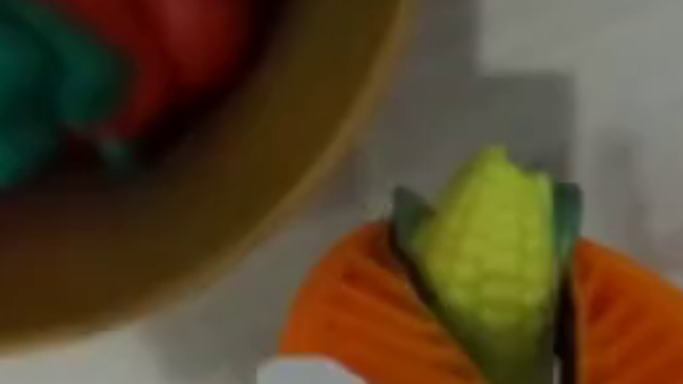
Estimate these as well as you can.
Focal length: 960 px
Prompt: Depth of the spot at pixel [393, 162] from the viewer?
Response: The spot at pixel [393, 162] sits about 25.2 cm away.

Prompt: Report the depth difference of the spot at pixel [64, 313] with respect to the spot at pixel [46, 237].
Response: I'd say -2.2 cm.

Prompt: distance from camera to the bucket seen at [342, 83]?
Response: Looks like 14.7 cm.

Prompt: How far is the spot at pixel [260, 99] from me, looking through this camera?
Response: Its depth is about 17.1 cm.

